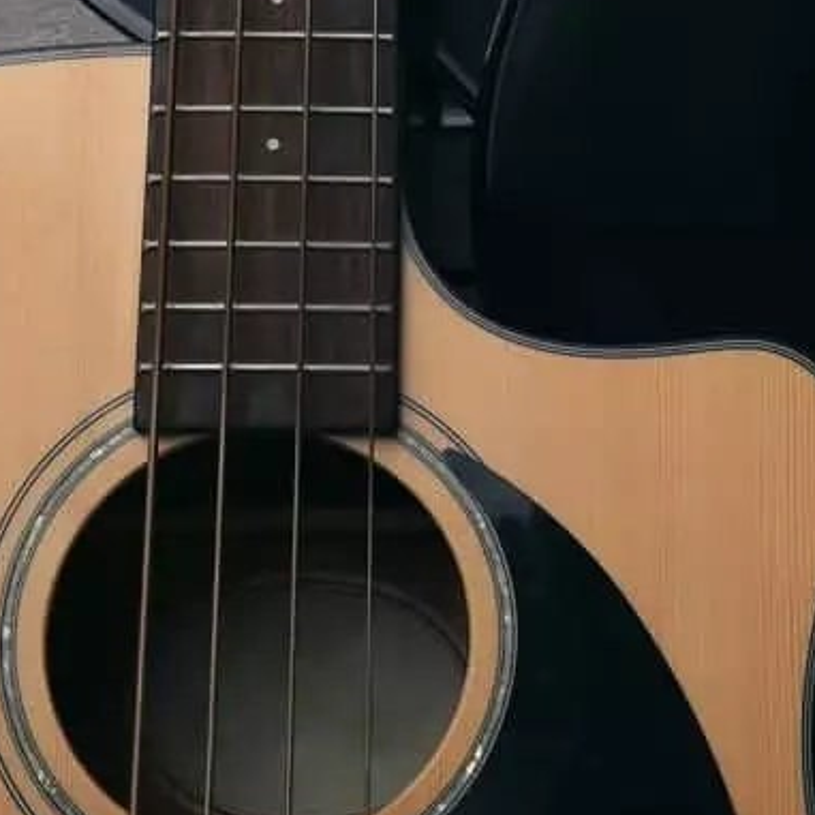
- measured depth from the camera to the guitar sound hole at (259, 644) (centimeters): 59.9
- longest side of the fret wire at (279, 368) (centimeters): 6.0
